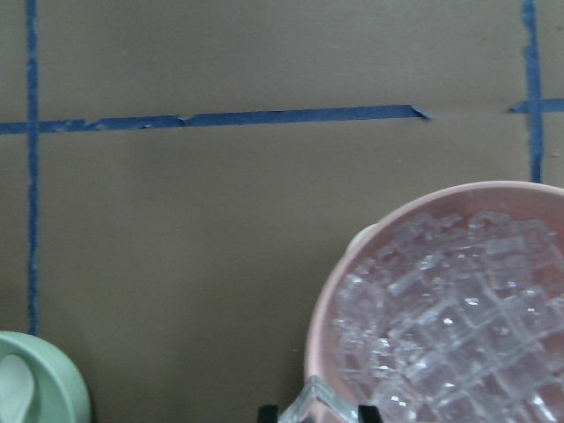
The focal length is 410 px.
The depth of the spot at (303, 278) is 31.7 centimeters.
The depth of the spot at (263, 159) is 32.3 centimeters.
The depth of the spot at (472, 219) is 24.8 centimeters.
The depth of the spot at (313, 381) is 16.8 centimeters.
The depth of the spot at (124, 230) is 33.2 centimeters.
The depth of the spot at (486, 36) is 30.9 centimeters.
